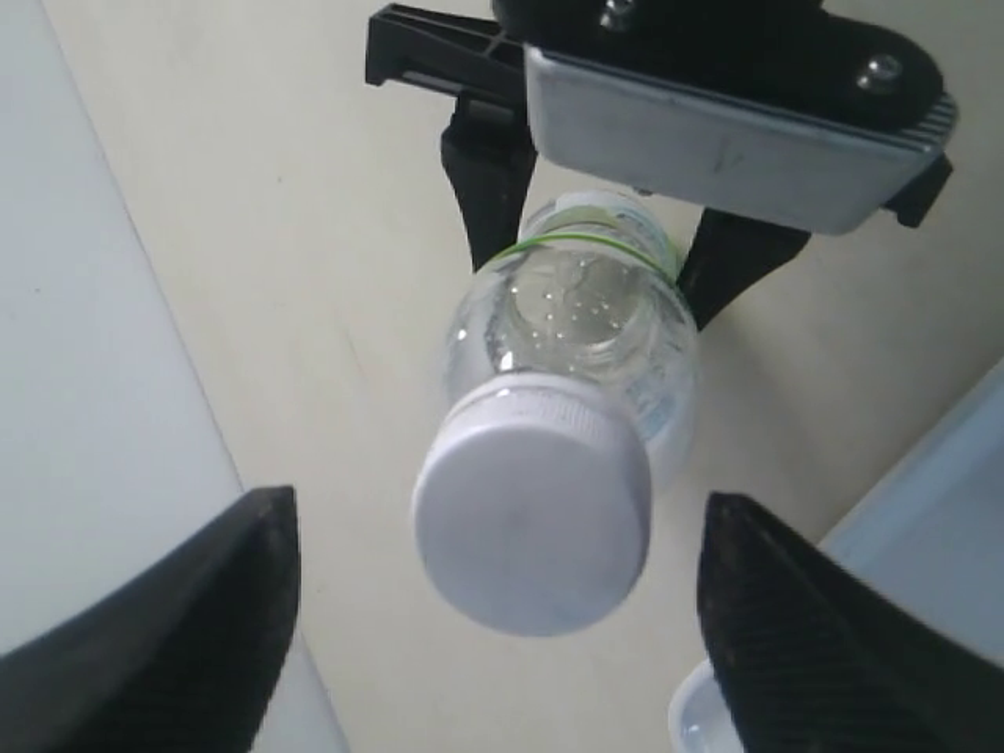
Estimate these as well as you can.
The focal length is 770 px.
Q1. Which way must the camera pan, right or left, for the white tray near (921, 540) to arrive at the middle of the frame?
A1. Right.

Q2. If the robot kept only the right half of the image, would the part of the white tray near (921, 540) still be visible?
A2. Yes.

